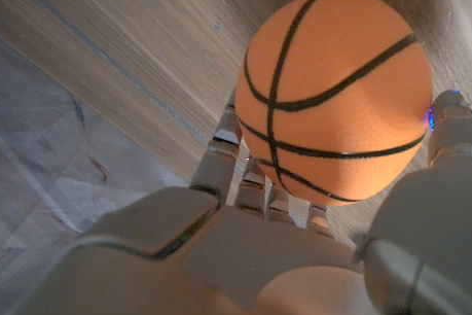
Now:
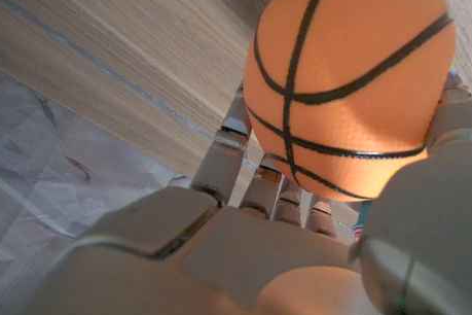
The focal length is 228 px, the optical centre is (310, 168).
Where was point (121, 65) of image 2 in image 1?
[152, 83]
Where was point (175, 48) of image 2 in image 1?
[201, 76]
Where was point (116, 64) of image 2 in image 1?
[147, 82]
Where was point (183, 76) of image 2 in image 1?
[205, 100]
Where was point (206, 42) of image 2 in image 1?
[229, 75]
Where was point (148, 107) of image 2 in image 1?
[170, 121]
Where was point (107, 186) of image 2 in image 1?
[121, 189]
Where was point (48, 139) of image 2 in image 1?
[76, 138]
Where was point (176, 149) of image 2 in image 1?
[189, 162]
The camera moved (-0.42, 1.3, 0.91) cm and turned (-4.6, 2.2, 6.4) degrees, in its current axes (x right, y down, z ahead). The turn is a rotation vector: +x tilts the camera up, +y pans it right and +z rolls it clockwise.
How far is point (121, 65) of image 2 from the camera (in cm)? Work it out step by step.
Match in image 1: (152, 83)
Lens distortion: small, but non-square pixels can throw off triangulation
Estimated depth ≈ 29.5 cm
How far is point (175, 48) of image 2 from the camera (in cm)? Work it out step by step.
Match in image 1: (201, 76)
Lens distortion: small, but non-square pixels can throw off triangulation
Estimated depth ≈ 24.7 cm
